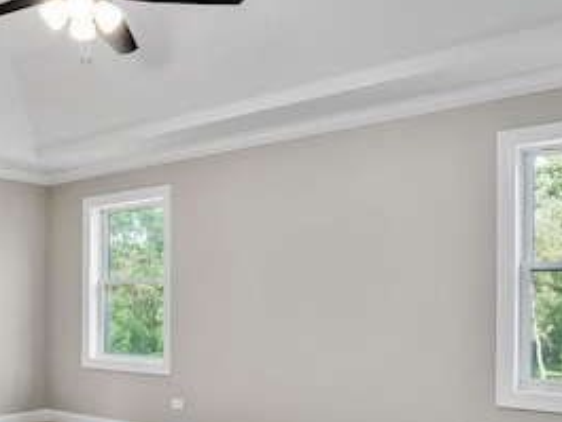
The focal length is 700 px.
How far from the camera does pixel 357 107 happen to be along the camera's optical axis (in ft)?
16.4

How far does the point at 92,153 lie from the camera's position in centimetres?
610

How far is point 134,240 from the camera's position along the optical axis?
6.50m

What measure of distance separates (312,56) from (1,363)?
4.15 m

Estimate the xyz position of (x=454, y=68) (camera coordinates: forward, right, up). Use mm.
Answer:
(4310, 968, 781)

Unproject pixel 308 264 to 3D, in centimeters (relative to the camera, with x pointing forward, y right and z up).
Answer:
(523, 19, -41)

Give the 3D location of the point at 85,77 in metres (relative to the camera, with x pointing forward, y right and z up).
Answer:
(5.37, -1.49, 1.00)

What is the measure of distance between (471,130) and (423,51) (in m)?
0.65

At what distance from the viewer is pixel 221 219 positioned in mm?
5749

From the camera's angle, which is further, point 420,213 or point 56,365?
point 56,365

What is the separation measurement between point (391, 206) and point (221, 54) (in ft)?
5.00

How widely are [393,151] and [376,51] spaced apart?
0.78m

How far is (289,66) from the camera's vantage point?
4.74 metres

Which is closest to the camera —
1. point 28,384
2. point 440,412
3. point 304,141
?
point 440,412

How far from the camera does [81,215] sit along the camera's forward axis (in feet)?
22.0

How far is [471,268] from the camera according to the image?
4558 mm

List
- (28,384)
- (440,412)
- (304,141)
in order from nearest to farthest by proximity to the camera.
1. (440,412)
2. (304,141)
3. (28,384)

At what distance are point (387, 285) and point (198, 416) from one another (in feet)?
6.64

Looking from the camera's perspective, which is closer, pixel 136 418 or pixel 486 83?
pixel 486 83

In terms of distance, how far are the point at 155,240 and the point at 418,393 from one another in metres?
2.84

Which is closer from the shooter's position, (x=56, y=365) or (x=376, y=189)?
(x=376, y=189)

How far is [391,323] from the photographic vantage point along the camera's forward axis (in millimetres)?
4808

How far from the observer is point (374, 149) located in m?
5.05
